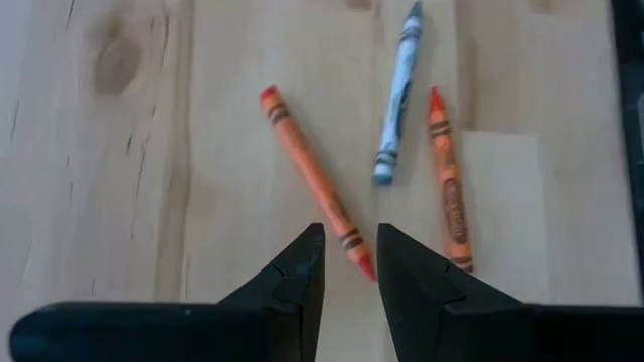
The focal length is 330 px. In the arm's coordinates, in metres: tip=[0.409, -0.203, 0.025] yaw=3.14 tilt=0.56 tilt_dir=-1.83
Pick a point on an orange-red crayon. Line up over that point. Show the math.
Orange-red crayon: at (292, 136)
Going straight down, the gripper lands at: (338, 241)
Gap right in the image ≈ -0.020 m
Gap up in the image ≈ 0.043 m
Image right, in the arm's axes = (cos(yaw), sin(yaw)) = (cos(3.14), sin(3.14)) = (-1.000, 0.002)
Image up, in the arm's axes = (-sin(yaw), cos(yaw)) = (-0.002, -1.000)
Move = gap right × image right + gap up × image up = -0.020 × (-1.000, 0.002) + 0.043 × (-0.002, -1.000) = (0.020, -0.043) m
Target = tip + move = (0.409, -0.203) + (0.020, -0.043) = (0.429, -0.246) m
Distance to move = √(0.020² + (-0.043)²) = 0.047 m
Lined up before the move (within 0.02 m)? 0.047 ≥ 0.02, so no
